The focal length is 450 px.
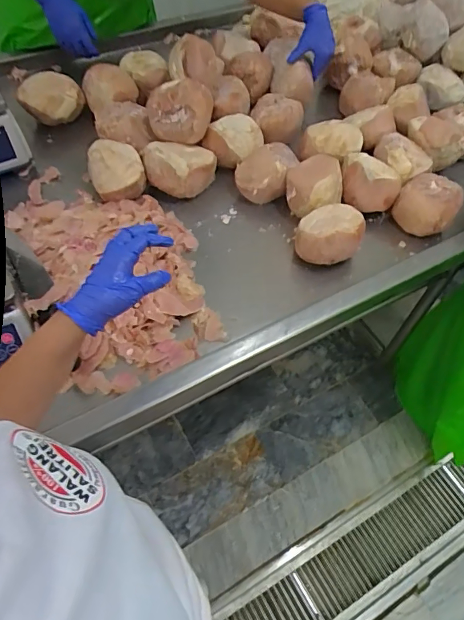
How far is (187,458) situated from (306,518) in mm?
418

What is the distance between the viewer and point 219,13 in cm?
138.5

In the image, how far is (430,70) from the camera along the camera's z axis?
47.86 inches

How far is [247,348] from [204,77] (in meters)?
0.698

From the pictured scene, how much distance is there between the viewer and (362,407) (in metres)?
1.590

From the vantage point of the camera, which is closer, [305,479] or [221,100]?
[221,100]

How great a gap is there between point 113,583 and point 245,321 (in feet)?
1.815

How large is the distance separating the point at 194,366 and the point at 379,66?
0.976 meters

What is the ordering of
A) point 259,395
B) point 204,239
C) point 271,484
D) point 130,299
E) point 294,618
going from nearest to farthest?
point 130,299 < point 204,239 < point 294,618 < point 271,484 < point 259,395

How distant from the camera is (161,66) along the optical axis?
3.624 ft

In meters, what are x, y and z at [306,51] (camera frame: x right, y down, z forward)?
(0.183, -0.634, 1.115)

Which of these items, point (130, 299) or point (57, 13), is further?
point (57, 13)

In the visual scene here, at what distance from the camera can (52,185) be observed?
3.355ft

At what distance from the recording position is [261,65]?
1.145m

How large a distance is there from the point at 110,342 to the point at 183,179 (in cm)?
39.7

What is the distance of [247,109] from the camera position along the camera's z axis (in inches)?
43.29

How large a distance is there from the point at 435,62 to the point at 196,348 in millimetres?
1039

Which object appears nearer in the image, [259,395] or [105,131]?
[105,131]

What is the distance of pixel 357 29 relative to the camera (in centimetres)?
125.3

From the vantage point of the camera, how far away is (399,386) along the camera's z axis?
166.4cm

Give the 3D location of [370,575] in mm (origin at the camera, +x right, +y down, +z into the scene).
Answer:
(410, 785, 1344)

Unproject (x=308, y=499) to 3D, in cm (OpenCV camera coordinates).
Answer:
(24.2, 60.0, 143.9)

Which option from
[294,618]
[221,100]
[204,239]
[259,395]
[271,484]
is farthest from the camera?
[259,395]
